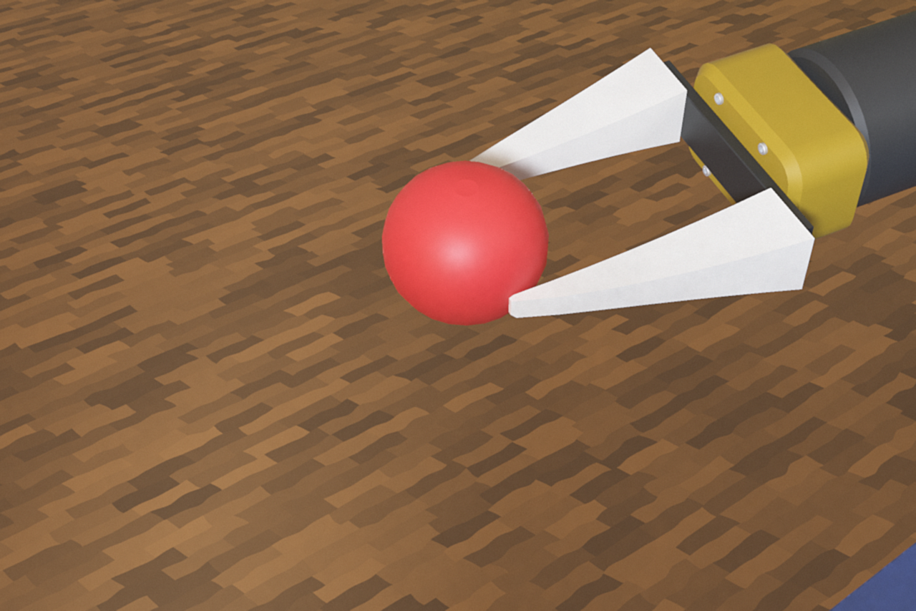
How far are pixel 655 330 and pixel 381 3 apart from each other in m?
1.542

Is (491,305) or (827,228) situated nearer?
(491,305)

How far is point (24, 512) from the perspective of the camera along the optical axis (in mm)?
1845

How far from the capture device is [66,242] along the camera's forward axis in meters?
2.474

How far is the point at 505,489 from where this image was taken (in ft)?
6.107

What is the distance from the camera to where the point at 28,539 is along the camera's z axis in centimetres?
180.0

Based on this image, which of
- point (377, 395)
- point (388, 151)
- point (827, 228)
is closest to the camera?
point (827, 228)

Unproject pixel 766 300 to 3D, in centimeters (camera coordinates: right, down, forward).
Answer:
(43.7, -0.7, 224.8)

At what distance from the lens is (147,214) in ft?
8.381

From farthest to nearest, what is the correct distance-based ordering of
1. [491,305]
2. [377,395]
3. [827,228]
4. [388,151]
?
1. [388,151]
2. [377,395]
3. [827,228]
4. [491,305]

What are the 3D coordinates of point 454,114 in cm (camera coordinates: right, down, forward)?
(-0.7, -34.8, 290.1)

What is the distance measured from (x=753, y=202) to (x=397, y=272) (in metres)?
0.147

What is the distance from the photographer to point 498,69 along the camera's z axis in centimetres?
310.2

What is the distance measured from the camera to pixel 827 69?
2.175ft

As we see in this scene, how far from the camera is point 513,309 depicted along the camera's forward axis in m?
0.620

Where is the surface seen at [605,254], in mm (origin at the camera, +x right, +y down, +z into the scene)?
(221, -77, 2390)

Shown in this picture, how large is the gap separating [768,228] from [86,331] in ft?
5.628

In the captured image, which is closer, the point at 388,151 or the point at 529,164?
the point at 529,164

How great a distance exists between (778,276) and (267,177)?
2093 millimetres

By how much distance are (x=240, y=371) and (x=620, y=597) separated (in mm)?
670

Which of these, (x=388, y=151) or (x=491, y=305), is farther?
(x=388, y=151)

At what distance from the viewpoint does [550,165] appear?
0.679m

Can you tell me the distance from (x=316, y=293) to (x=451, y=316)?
169.3cm
